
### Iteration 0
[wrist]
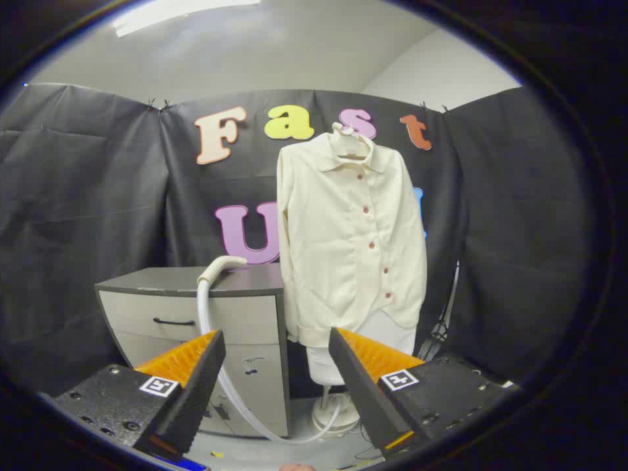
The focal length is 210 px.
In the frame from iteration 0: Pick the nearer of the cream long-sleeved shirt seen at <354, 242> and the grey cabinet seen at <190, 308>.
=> grey cabinet
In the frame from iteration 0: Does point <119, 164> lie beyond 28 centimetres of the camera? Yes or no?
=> Yes.

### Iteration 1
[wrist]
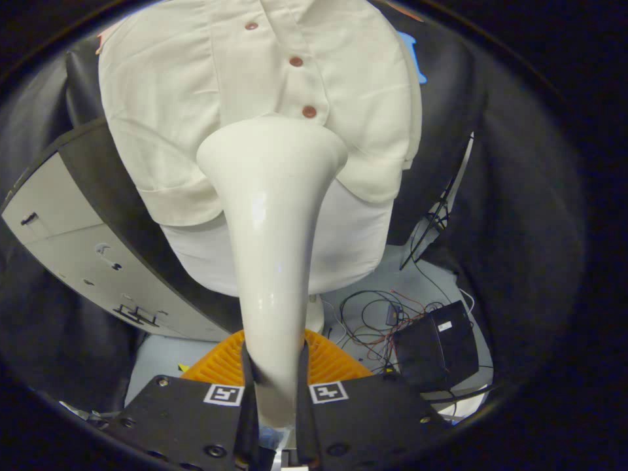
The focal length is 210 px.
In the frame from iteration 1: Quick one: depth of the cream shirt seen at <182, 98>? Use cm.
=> 14.4
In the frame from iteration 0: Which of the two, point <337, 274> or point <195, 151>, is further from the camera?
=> point <195, 151>

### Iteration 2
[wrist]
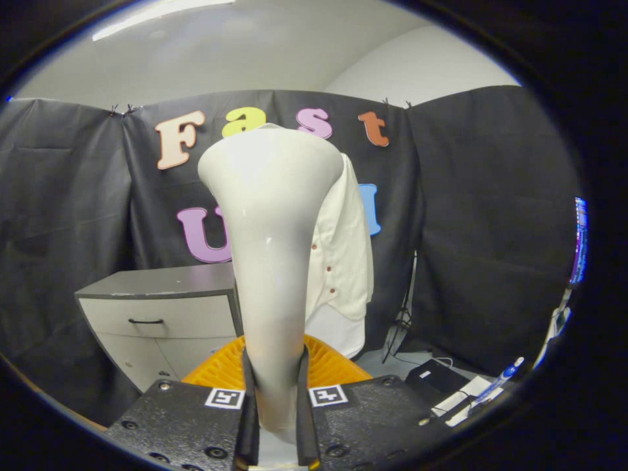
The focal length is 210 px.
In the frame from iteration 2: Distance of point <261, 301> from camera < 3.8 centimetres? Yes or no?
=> No.
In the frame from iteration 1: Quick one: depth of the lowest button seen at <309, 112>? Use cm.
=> 18.4
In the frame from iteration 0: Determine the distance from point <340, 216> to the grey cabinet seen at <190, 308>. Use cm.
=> 44.6
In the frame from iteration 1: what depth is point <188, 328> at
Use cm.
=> 59.0
